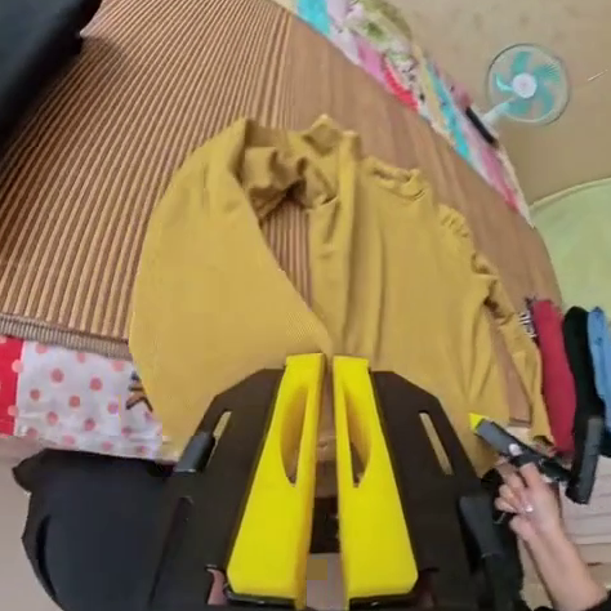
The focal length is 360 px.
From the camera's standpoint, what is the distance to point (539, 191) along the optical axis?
2058 millimetres

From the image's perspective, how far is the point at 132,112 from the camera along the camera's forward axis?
34.2 centimetres

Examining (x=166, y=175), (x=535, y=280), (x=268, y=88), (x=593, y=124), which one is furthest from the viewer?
(x=593, y=124)

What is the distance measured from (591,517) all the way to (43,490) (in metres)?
3.012

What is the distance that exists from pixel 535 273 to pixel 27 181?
4.317 ft

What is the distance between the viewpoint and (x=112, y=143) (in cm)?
31.4

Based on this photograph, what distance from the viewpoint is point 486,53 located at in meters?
1.353

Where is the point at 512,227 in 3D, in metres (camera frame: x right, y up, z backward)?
(0.693, 0.287, -1.114)

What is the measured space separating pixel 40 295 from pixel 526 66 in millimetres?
1753

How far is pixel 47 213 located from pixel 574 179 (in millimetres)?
2666

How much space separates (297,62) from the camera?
24.13 inches

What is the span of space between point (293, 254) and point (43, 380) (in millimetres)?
261

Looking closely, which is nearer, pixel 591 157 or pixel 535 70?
pixel 535 70

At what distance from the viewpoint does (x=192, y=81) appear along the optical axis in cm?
41.5

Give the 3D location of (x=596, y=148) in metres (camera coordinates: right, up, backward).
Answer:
(1.705, 1.030, -1.680)

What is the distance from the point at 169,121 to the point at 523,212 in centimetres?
141.8

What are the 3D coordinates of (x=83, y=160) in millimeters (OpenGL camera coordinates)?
(-201, 137, -289)

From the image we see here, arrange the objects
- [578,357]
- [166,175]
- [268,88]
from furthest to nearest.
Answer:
[578,357] > [268,88] > [166,175]

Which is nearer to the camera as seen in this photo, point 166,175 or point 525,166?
point 166,175

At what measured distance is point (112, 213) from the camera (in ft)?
0.946

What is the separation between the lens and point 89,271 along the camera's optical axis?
0.255 meters

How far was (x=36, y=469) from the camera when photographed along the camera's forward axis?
25.3 centimetres

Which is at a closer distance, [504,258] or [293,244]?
[293,244]
